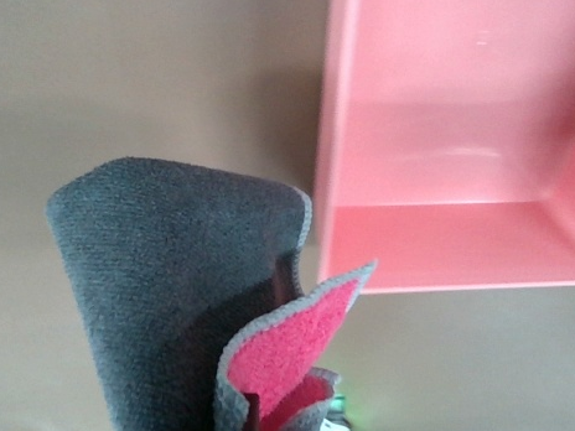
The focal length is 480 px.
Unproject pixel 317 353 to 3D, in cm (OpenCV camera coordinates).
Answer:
(1.1, 5.0, 17.1)

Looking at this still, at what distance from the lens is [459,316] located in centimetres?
55.4

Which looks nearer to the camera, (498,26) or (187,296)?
(187,296)

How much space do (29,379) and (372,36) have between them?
53.1cm

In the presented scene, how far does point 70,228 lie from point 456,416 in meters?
0.681

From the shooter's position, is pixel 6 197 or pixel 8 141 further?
pixel 6 197

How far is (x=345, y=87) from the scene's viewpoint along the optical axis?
26.8 centimetres

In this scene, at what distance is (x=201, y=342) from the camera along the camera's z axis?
0.504 feet

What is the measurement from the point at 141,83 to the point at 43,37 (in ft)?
0.230

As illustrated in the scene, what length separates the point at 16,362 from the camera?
52.9 cm

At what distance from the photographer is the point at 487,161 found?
0.428 meters

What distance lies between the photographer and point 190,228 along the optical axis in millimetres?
177

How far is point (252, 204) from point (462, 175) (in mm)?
294

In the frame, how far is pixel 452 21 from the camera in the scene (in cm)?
35.2

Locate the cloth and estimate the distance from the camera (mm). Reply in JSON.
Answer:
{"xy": [166, 270], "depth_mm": 164}

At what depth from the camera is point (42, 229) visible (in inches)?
16.67

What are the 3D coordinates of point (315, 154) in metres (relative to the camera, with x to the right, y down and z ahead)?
(0.023, -0.051, 0.407)

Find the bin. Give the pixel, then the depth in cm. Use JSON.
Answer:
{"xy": [488, 110], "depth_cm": 39.8}

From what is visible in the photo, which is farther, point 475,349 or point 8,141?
point 475,349
